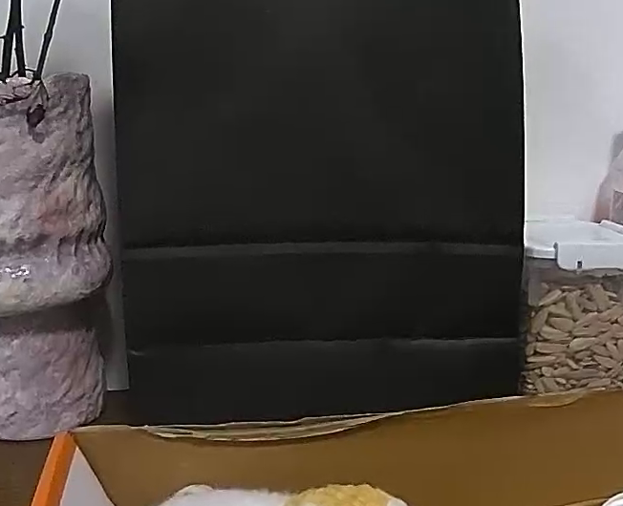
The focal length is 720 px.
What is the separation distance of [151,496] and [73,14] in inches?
14.57

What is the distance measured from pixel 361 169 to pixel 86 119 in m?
0.179

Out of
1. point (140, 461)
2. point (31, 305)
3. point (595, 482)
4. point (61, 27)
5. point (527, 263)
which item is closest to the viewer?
point (140, 461)

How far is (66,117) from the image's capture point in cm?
42.6

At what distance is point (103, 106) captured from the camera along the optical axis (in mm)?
502

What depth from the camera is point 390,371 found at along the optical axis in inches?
18.07

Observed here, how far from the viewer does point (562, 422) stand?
34.7 cm

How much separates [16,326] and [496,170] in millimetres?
322

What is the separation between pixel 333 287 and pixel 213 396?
0.104 metres

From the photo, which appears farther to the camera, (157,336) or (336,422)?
(157,336)

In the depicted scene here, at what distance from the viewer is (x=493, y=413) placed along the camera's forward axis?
33.7 cm

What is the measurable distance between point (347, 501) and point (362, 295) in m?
0.198

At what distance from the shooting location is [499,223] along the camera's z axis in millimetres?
447

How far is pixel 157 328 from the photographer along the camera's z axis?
438 mm

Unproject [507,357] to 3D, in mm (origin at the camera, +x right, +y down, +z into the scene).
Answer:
(133, 66, 465)

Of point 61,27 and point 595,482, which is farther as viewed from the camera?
point 61,27

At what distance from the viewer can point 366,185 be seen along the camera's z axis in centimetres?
44.2

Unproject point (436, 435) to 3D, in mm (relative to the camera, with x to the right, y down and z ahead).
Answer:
(62, 86, 334)

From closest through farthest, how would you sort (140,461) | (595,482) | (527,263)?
(140,461)
(595,482)
(527,263)

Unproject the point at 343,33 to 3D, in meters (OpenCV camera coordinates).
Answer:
(0.022, -0.135, 0.426)

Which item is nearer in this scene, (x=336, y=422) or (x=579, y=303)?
(x=336, y=422)

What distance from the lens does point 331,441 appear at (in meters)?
0.325

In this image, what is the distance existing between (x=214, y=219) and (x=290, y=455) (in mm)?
168
